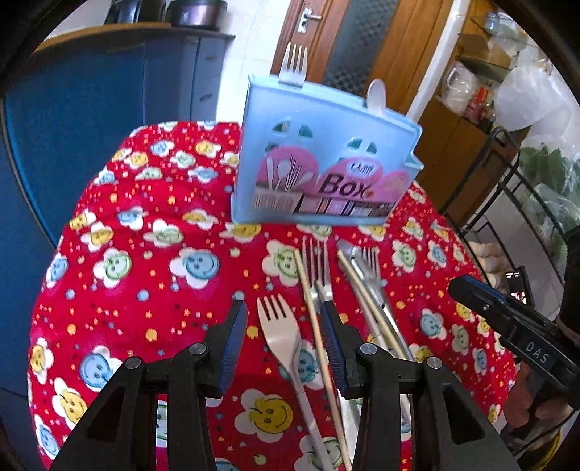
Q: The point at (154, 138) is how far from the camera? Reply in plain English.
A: Roughly 0.292 m.
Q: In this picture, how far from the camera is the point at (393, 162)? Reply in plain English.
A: Around 0.183 m.
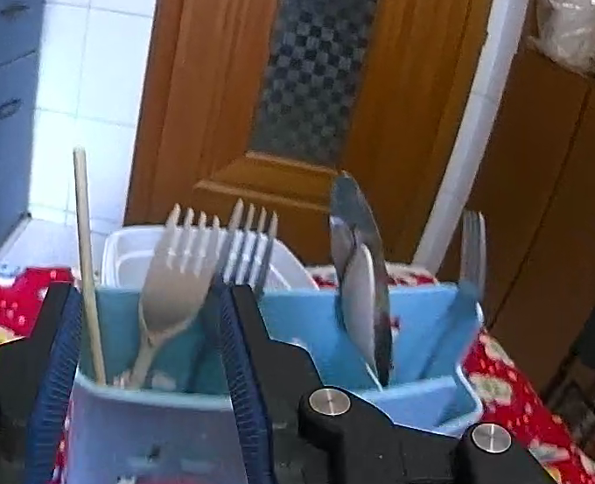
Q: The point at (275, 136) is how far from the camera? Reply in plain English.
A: Roughly 1.433 m.
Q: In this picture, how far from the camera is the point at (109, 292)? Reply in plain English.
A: Around 0.202 m.
